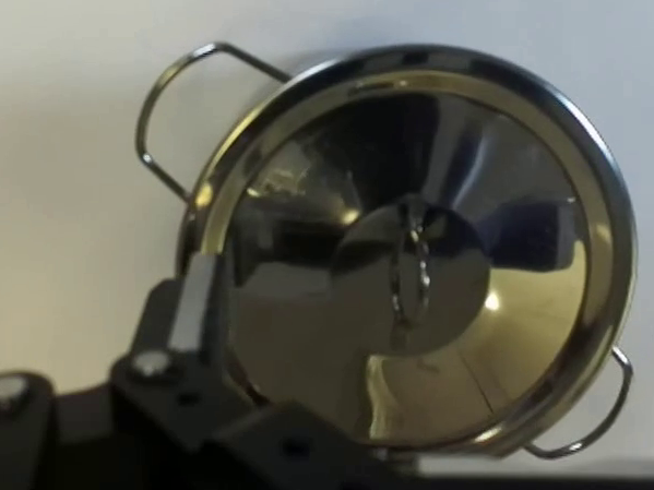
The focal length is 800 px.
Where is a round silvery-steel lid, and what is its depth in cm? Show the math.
Pixel: (409, 203)
Edge pixels: (214, 154), (618, 333)
Span in pixels = sqrt((618 - 214)^2 + (333 - 154)^2) = 442 px
Actual span ≈ 9.9 cm
Depth = focal length * actual span / span in pixels = 800 * 9.9 / 442 = 17.9 cm
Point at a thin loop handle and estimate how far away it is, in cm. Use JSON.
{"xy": [216, 48], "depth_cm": 22.3}
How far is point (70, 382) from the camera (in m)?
0.25
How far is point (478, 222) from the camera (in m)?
0.18
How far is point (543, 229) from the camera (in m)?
0.18
